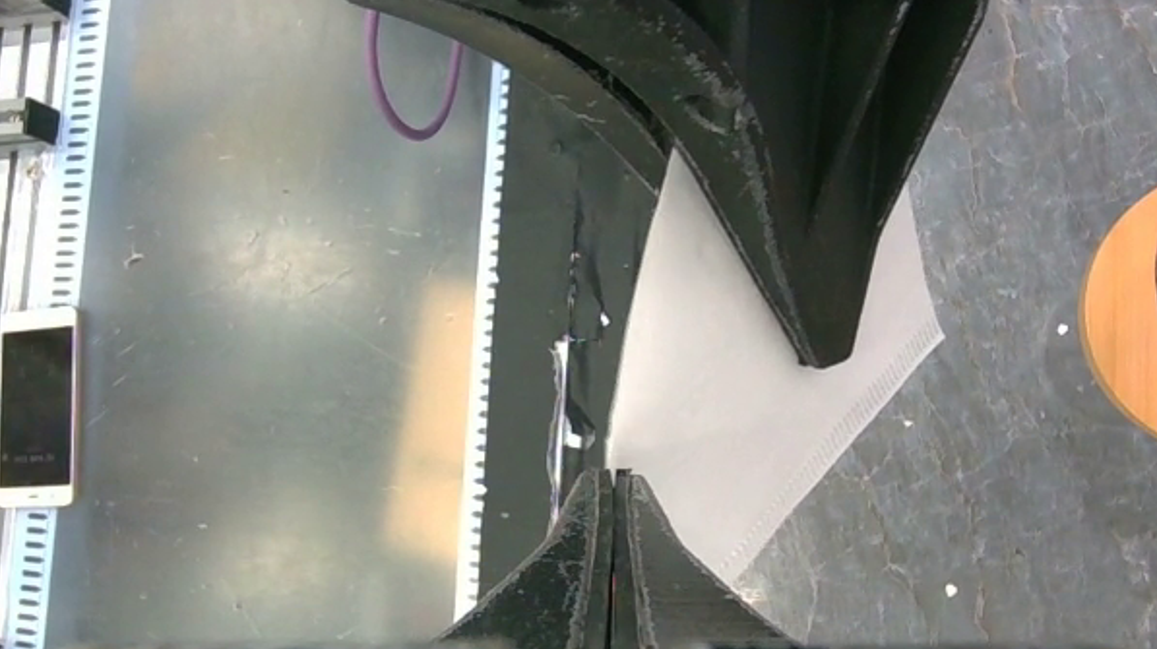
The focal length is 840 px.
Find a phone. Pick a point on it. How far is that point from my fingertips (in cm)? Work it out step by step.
Where the fingertips would meet: at (613, 492), depth ~ 14.9 cm
Phone: at (37, 332), depth ~ 65.1 cm
Forward = object depth - fingertip depth = 65.1 - 14.9 = 50.2 cm
Right of the fingertips ~ -45.9 cm
Down from the fingertips ~ -6.6 cm
Total distance = sqrt(forward**2 + right**2 + down**2) = sqrt(50.2**2 + (-45.9)**2 + (-6.6)**2) = 68.3 cm
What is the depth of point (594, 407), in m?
0.54
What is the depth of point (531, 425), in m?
0.55
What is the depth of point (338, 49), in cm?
61.2
